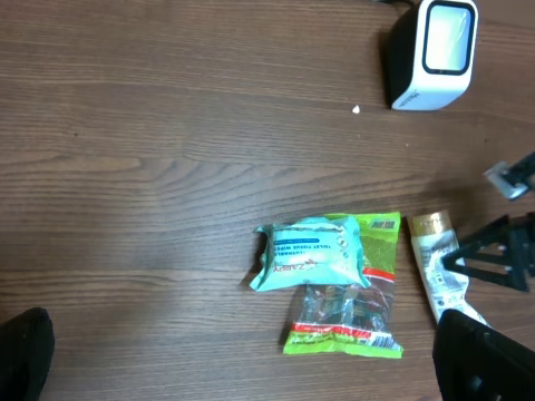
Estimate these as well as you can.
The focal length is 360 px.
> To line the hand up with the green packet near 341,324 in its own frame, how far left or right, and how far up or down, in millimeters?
116 right / 231 down
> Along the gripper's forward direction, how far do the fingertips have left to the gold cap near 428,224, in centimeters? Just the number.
31.4
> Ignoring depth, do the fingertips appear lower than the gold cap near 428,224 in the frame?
yes
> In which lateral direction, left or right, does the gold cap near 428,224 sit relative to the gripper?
right
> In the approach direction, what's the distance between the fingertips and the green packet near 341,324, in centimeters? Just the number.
23.3
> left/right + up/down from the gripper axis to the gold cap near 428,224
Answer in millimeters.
233 right / 148 down
